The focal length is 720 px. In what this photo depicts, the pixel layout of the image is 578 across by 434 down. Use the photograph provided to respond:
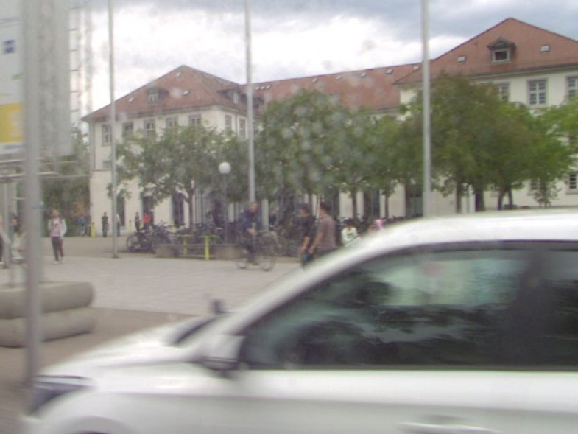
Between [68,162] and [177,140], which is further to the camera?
[177,140]

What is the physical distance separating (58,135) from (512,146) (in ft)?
61.6

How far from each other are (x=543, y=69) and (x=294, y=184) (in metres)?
30.2

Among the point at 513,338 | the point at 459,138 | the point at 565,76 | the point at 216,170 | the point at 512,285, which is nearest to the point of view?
the point at 512,285

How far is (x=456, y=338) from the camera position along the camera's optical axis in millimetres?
3761

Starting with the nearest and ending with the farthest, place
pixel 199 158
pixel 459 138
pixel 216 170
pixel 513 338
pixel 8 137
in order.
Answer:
pixel 513 338, pixel 8 137, pixel 459 138, pixel 199 158, pixel 216 170

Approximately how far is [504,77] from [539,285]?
56998 millimetres

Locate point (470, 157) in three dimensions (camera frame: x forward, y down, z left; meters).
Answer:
(23.57, -1.78, -5.50)

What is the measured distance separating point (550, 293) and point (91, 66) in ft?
24.1

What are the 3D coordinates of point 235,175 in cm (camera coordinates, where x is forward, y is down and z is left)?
(2804, -158, 215)

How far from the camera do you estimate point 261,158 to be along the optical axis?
92.0 feet

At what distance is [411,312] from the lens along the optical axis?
3925 millimetres

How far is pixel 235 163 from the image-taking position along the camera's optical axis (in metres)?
27.8

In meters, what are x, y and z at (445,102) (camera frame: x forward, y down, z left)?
(26.67, -3.88, -5.38)

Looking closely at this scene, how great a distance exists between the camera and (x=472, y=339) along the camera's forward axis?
3.78 metres

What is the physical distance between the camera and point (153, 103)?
69.2 metres

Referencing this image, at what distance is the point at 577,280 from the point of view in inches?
97.5

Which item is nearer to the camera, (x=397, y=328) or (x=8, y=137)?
(x=397, y=328)

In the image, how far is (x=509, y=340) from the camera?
3.65 metres

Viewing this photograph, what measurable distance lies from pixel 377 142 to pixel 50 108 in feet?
76.6

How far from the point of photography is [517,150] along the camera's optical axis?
23.9 metres

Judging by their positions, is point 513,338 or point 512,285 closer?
point 512,285

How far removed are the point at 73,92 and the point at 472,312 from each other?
639cm
